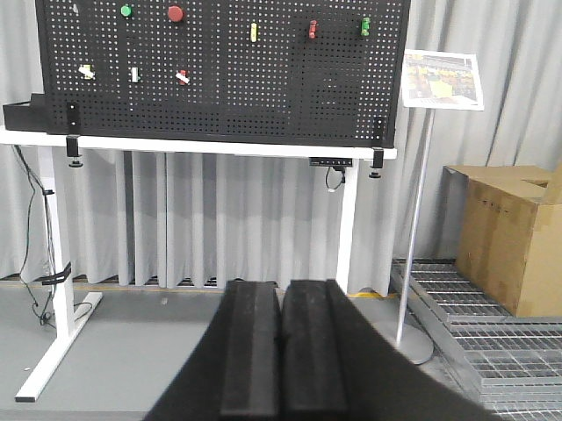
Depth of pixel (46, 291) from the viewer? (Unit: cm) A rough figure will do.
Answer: 201 cm or so.
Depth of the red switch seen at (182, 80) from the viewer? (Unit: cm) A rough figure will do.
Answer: 120 cm or so.
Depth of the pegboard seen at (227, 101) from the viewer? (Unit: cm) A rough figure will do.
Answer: 123 cm or so.
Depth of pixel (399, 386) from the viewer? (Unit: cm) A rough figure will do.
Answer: 7 cm or so.
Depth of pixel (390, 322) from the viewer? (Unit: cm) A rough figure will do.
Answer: 191 cm or so.
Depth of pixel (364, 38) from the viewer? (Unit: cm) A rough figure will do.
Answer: 121 cm or so.
